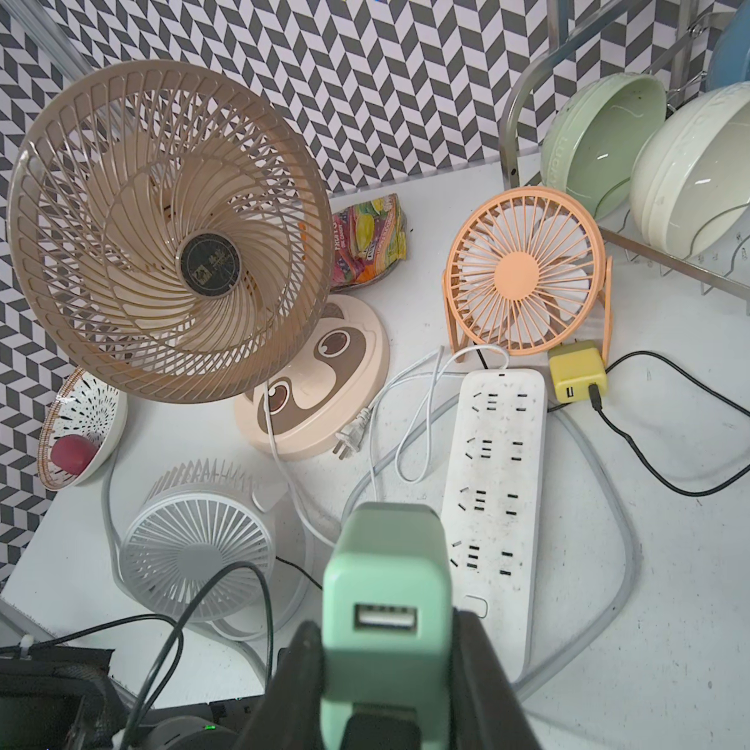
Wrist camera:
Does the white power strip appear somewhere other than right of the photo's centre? No
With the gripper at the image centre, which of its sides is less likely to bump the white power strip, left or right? Left
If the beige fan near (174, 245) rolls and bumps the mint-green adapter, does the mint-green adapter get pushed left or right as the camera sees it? Right
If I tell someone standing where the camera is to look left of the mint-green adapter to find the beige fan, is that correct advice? Yes
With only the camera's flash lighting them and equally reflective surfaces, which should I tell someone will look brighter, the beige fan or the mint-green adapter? The mint-green adapter
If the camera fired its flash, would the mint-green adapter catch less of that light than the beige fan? No
